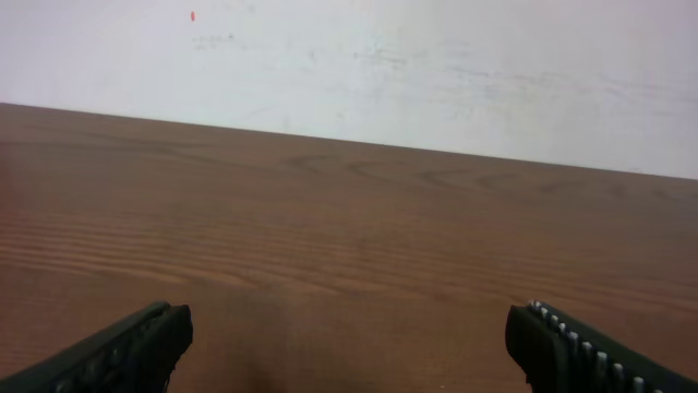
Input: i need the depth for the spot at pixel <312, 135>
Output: 59.8 centimeters
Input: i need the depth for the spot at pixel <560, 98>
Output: 58.1 centimeters
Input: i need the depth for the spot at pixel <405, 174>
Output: 53.4 centimeters
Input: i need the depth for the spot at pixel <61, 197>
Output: 38.3 centimeters
